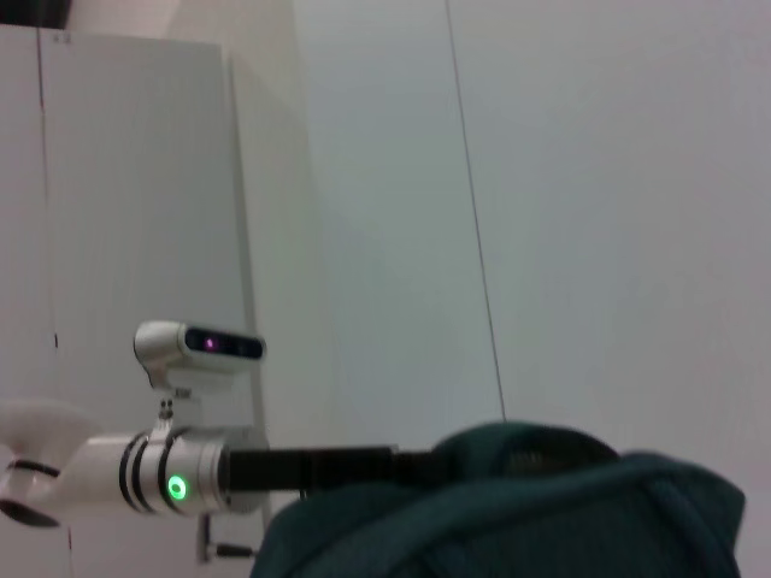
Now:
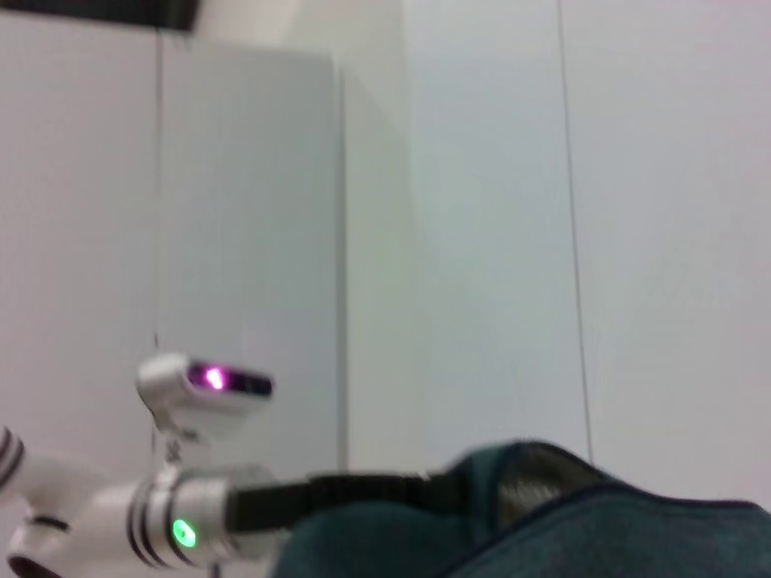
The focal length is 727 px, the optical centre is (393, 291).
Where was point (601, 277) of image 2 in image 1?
[500, 241]
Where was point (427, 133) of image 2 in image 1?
[324, 119]
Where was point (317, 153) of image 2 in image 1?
[213, 146]
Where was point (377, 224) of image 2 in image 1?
[281, 212]
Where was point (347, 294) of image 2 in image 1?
[254, 284]
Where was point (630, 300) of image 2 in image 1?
[527, 259]
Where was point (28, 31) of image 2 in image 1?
out of view
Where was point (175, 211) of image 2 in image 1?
[68, 211]
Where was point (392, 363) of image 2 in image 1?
[306, 346]
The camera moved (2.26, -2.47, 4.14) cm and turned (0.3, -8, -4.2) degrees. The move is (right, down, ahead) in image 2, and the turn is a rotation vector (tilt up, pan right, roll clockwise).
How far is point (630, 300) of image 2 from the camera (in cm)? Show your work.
Same point in image 1: (527, 259)
Lens distortion: small
Without the rotation = (527, 259) rotated by (-0.3, 8, 4.2) degrees = (637, 276)
Disparity in y = 276 - 300 = -24 px
Pixels from centre = 276 - 291 = -15 px
Depth = (focal length * move down - pixels from centre * move ahead) / disparity = (727 * (-2.47) - (-15) * 4.14) / (-24) = (-1795.69 - (-62.1)) / (-24) = -1733.59 / (-24) = 72.2 cm
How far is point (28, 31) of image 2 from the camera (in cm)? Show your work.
Same point in image 1: out of view, so can't triangulate
Depth: about 141.3 cm
